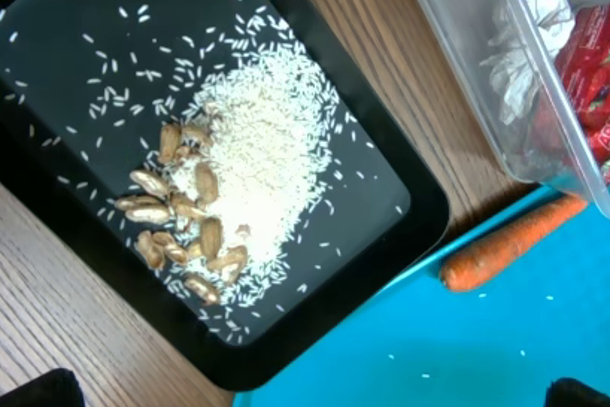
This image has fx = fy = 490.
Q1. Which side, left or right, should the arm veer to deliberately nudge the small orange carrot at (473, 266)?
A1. right

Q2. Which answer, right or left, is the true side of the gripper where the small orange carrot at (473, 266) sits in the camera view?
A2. right

